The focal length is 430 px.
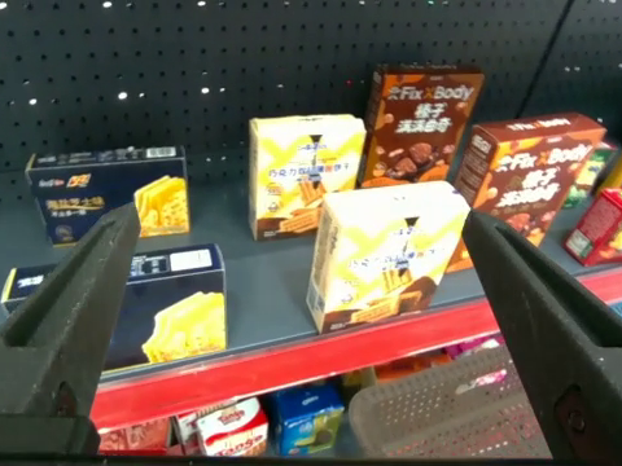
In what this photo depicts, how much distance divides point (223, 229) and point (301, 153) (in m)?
0.149

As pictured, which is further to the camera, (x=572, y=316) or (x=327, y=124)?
(x=327, y=124)

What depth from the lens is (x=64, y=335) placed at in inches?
2.87

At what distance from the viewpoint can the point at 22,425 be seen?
0.188 ft

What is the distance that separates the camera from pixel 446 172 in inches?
27.09

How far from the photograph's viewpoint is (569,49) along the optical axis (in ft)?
2.393

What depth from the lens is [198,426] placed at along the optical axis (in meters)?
0.684

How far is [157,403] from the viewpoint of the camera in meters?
0.391

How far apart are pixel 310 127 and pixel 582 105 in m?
0.622

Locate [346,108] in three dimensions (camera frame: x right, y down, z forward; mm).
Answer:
(50, -185, 639)

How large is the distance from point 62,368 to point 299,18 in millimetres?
543

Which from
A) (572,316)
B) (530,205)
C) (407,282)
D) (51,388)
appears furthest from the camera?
(530,205)

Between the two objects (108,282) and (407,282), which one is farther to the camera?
(407,282)

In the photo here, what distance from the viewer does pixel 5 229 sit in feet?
1.611

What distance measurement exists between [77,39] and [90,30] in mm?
17

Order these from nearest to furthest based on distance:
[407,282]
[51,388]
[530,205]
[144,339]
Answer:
[51,388], [144,339], [407,282], [530,205]

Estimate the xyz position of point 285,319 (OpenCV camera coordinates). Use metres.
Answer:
(-0.029, 0.094, 0.456)

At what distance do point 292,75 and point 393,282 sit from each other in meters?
0.320

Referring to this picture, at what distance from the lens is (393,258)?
39.4cm

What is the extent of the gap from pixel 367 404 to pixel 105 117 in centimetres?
46.4

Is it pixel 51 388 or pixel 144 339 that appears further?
pixel 144 339

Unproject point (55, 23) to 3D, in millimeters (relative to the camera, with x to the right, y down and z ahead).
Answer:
(-272, -223, 425)

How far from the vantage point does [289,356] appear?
43.6 cm
